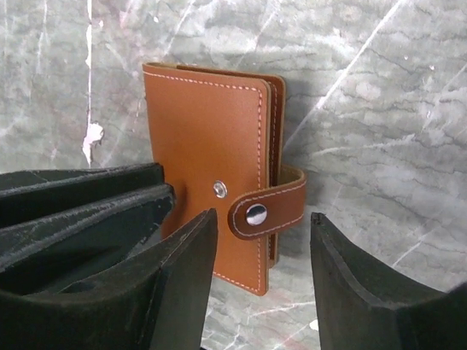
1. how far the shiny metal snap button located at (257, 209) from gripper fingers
0.4 centimetres
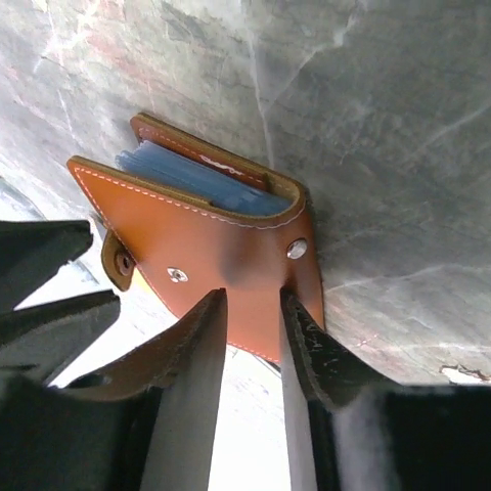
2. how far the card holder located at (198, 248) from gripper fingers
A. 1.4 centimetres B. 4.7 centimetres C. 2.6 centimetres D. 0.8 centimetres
C
